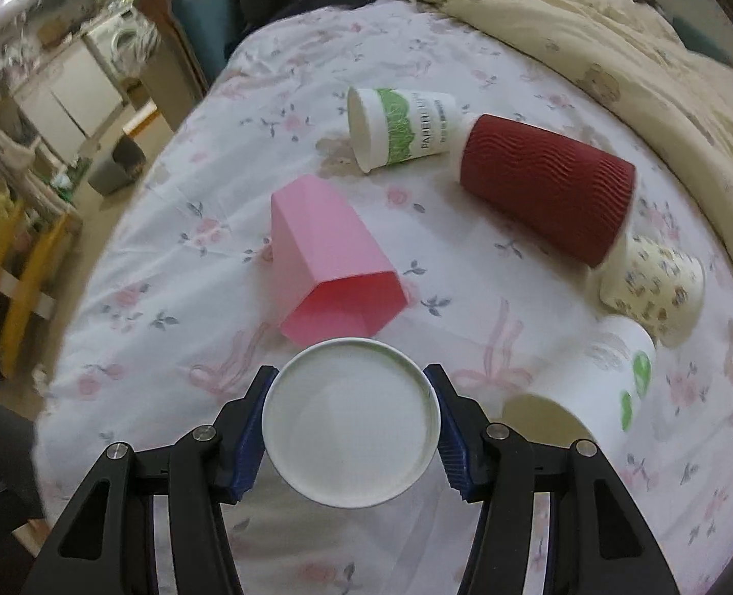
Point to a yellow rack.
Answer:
[0, 258]

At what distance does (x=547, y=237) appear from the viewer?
0.191 m

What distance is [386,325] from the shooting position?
19.2 cm

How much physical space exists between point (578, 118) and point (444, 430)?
370mm

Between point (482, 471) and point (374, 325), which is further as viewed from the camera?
point (374, 325)

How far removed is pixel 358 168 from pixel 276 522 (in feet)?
0.862

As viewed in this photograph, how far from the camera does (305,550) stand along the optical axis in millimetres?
135

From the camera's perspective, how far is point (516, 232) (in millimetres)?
207

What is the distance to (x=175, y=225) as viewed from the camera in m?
0.229

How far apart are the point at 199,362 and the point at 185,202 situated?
0.145 meters

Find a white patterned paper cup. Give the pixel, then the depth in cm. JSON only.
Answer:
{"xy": [350, 419], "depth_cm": 8.7}

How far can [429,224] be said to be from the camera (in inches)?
8.55

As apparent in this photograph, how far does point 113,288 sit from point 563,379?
311 millimetres

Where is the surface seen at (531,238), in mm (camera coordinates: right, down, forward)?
(120, -42, 203)

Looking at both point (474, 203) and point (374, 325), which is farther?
point (474, 203)

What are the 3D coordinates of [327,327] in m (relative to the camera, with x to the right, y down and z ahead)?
(-0.020, 0.016, 0.162)

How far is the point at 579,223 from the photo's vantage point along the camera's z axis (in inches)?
6.20

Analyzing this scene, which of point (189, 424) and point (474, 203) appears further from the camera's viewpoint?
point (474, 203)

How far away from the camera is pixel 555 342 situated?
6.82 inches
